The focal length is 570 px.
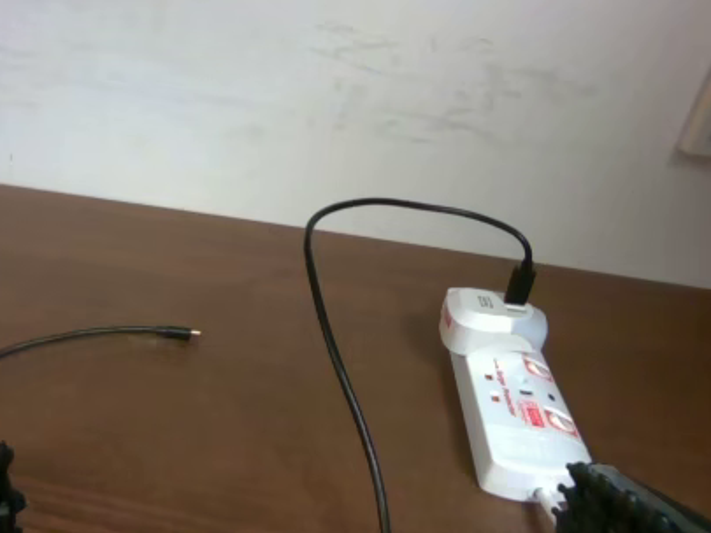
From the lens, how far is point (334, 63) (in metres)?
0.558

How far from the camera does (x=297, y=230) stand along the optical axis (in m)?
0.623

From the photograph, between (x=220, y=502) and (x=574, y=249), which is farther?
(x=574, y=249)

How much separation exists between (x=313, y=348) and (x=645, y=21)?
419 mm

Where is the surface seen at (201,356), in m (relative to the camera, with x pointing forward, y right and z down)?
(0.396, -0.111, 0.065)

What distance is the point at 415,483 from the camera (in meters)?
0.328

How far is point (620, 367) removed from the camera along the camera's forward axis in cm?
48.7

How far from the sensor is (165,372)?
37.4 centimetres

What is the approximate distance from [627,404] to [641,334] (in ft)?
0.413

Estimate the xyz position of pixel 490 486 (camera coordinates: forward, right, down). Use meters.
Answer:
(0.330, 0.076, 0.125)

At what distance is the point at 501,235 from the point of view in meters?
0.635

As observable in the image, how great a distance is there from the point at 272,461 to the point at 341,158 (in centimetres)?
35.8

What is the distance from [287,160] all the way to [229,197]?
0.253 feet

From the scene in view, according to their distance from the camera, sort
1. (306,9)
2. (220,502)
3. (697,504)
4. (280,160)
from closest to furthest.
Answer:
(220,502), (697,504), (306,9), (280,160)

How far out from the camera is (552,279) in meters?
0.617

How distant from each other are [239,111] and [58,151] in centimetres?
20.8

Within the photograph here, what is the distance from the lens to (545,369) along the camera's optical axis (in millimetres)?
414

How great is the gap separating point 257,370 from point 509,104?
0.365 metres

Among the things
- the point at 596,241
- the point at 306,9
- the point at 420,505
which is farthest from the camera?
the point at 596,241

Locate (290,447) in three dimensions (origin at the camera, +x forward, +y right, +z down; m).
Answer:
(0.333, -0.039, 0.108)

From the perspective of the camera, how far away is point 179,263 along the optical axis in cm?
51.5

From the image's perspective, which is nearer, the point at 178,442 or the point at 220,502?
the point at 220,502

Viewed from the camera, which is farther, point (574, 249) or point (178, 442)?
point (574, 249)
